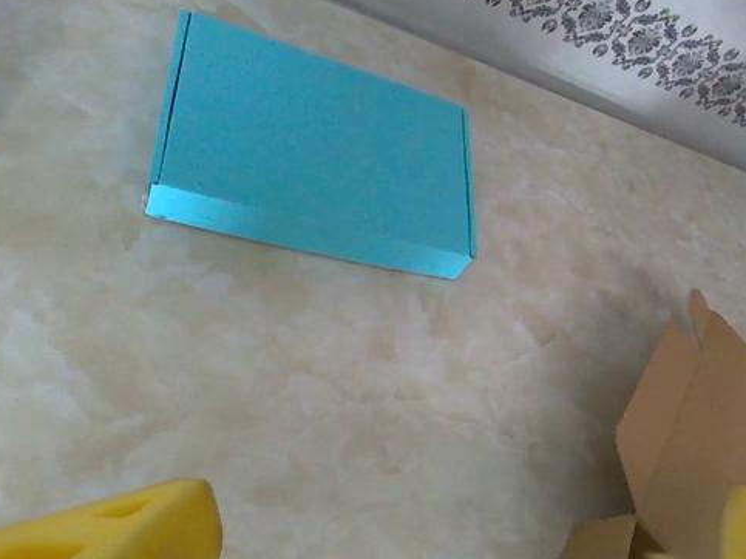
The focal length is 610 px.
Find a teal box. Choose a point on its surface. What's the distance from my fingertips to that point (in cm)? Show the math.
Where the fingertips would meet: at (470, 514), depth ≈ 9.4 cm
Teal box: at (292, 149), depth ≈ 36.4 cm
Forward = object depth - fingertip depth = 36.4 - 9.4 = 27.0 cm
Right of the fingertips ≈ -10.4 cm
Down from the fingertips ≈ -12.0 cm
Total distance = √(forward² + right² + down²) = √(27.0² + (-10.4)² + (-12.0)²) = 31.3 cm
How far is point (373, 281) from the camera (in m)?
0.393
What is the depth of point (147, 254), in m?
0.327
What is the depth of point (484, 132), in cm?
50.5
